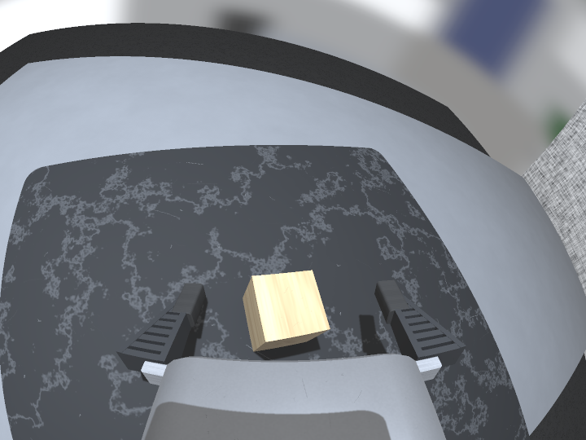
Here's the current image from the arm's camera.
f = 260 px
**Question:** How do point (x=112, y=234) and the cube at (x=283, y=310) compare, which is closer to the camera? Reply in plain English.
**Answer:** The cube at (x=283, y=310), I think.

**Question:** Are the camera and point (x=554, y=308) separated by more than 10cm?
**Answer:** yes

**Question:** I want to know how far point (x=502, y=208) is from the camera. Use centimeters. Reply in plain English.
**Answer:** 38.8cm.

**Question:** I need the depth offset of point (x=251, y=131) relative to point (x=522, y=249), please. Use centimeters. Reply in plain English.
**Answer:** That's about -6.8cm.

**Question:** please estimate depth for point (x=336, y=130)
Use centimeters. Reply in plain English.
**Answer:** Looks like 31.8cm.

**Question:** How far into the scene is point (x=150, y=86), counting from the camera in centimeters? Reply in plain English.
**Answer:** 26.3cm, roughly.

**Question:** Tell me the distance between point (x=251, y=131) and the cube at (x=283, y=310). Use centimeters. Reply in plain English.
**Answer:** It comes to 19.8cm.

